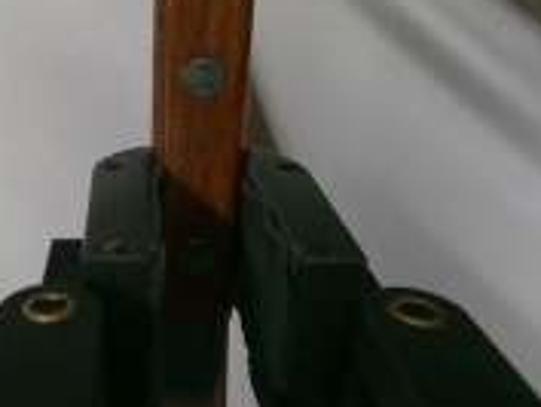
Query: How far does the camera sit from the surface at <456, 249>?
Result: about 0.179 m
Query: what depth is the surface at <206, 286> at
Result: about 0.093 m
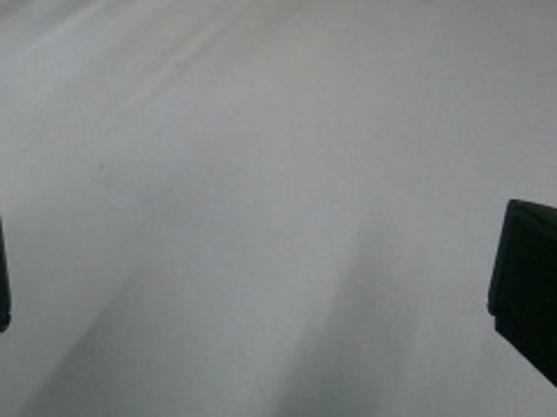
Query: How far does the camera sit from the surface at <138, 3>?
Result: about 0.186 m
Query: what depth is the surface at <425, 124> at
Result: about 0.183 m
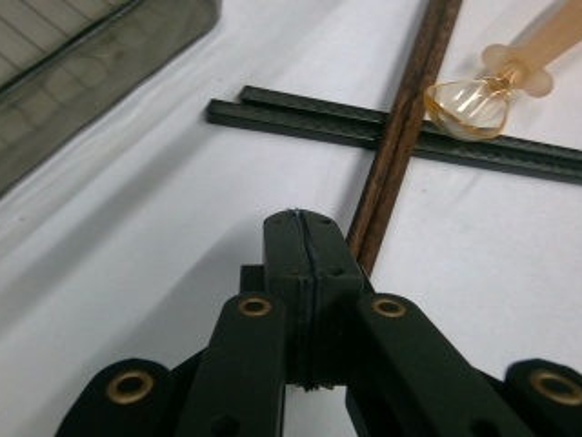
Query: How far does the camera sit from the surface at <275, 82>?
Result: about 0.144 m
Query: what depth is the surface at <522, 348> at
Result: about 0.125 m
